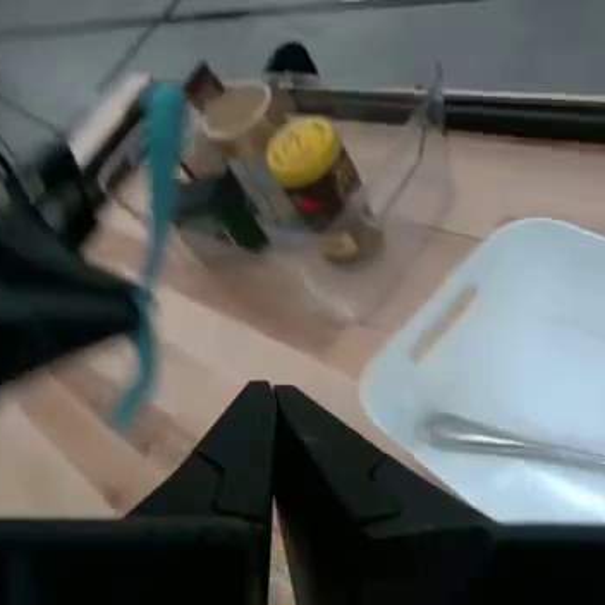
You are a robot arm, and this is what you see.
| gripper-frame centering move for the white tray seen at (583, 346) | 19 centimetres right; 7 centimetres down |
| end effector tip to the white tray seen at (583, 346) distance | 28 centimetres |
